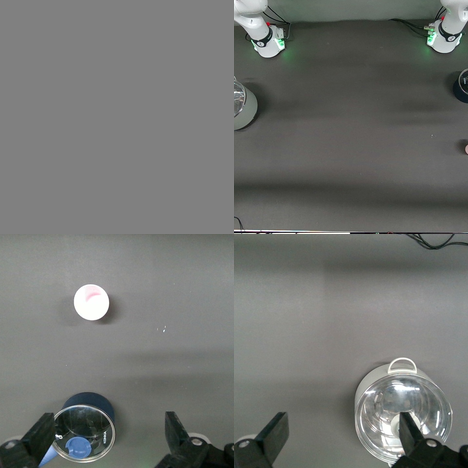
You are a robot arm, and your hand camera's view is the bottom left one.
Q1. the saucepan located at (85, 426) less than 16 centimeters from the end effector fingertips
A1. No.

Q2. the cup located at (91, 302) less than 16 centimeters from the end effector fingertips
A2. No.

